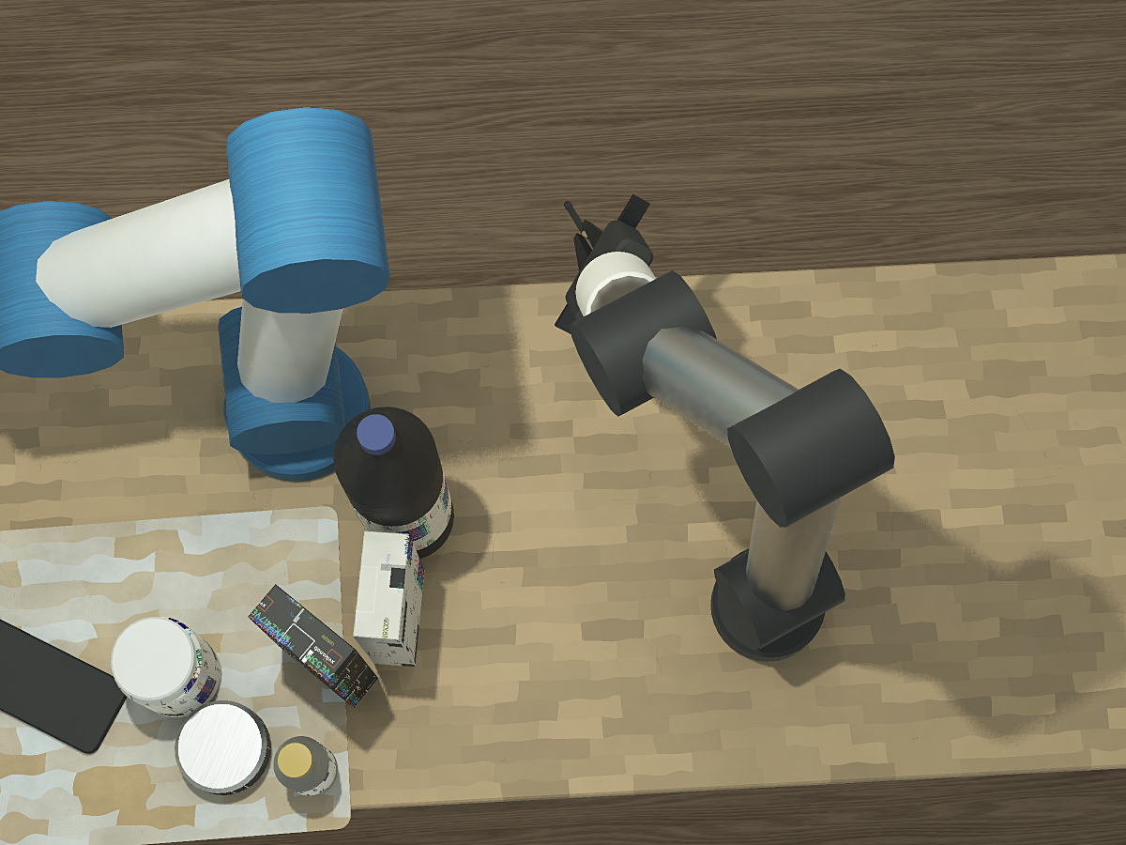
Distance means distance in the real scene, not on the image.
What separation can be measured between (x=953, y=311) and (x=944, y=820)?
94.2cm

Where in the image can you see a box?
(388, 599)

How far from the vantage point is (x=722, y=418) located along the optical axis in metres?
1.29

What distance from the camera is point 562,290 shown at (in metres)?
1.81

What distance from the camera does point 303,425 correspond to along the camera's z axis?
5.300 feet

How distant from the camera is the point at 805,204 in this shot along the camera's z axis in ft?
8.88

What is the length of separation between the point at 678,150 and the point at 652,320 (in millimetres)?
1433

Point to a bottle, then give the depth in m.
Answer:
(305, 766), 1.572 m

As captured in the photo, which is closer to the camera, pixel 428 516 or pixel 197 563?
pixel 428 516

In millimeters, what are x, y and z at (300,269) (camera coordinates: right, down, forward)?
(-183, -107, 1251)

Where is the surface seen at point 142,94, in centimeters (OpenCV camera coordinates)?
(-64.9, -50.6, 276.0)

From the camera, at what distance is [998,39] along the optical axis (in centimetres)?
277.8

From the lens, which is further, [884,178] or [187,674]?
[884,178]

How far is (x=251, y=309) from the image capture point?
4.691ft

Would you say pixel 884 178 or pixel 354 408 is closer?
pixel 354 408

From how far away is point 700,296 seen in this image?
71.09 inches

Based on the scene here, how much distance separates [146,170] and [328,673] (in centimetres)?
141.8

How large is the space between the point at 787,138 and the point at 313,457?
125.6 cm

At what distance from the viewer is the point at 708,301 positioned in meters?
1.80
